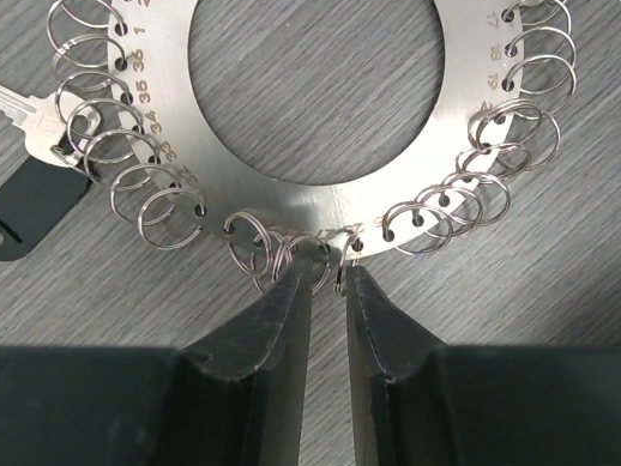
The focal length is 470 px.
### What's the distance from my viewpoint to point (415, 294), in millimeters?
Approximately 170 mm.

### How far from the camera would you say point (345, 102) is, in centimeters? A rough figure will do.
Approximately 16 cm.

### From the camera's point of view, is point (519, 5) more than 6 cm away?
Yes.

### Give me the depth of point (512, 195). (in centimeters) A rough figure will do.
Approximately 16 cm.

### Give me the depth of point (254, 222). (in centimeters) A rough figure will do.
Approximately 17 cm.

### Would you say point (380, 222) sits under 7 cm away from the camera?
No.

